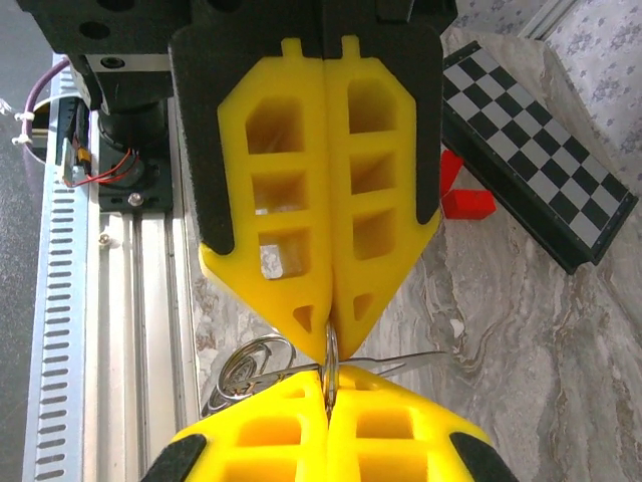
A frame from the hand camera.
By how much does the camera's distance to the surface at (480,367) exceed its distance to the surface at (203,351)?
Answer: 79 mm
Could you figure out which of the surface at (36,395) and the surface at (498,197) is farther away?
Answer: the surface at (498,197)
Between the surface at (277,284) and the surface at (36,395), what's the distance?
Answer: 349 mm
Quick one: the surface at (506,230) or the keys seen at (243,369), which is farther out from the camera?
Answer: the surface at (506,230)
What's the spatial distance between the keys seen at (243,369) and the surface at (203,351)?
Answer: 41 mm
